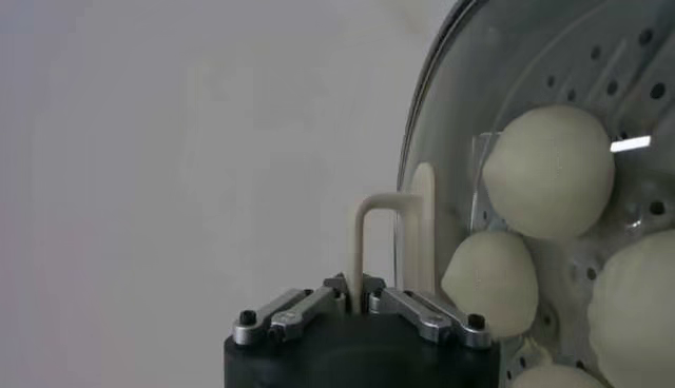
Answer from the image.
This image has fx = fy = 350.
[request] Between the white handle at pixel (357, 237) and the point at (611, 20), how far is it, in inches?
[reply] My estimate is 7.2 inches.
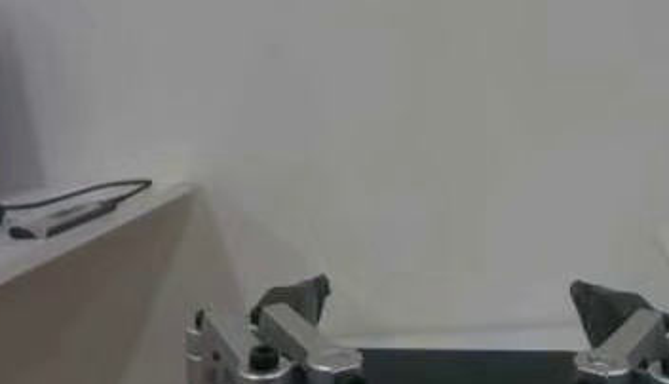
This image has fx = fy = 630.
[request] Between the point at (483, 29) and the point at (476, 288), how far is it, in inches?
[reply] My estimate is 11.2 inches.
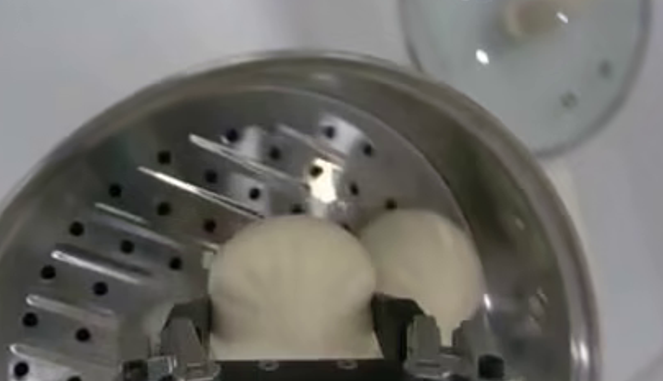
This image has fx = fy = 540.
[request] Between the point at (145, 166) and the point at (655, 63), how far is it, in inches?
[reply] My estimate is 22.2 inches.
